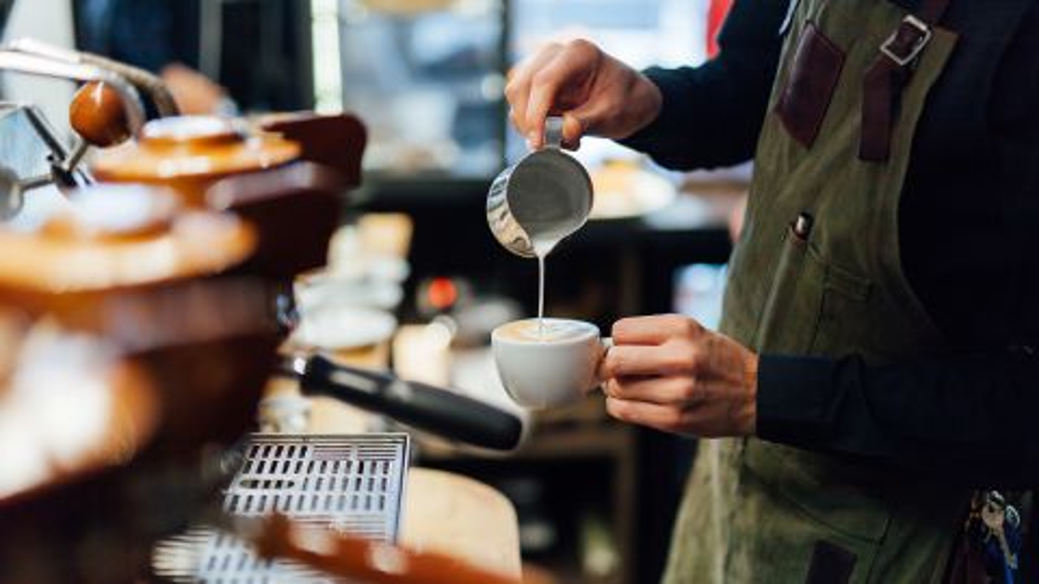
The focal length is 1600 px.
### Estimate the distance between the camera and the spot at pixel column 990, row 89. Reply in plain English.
Close to 43.4 in.

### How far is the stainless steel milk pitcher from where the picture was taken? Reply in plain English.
47.6 in from the camera.

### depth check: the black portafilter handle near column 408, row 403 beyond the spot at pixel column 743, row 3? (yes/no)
no

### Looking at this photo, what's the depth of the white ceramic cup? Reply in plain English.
I'd say 43.7 in.

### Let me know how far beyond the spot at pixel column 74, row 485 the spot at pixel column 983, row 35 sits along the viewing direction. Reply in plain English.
13.3 in farther.

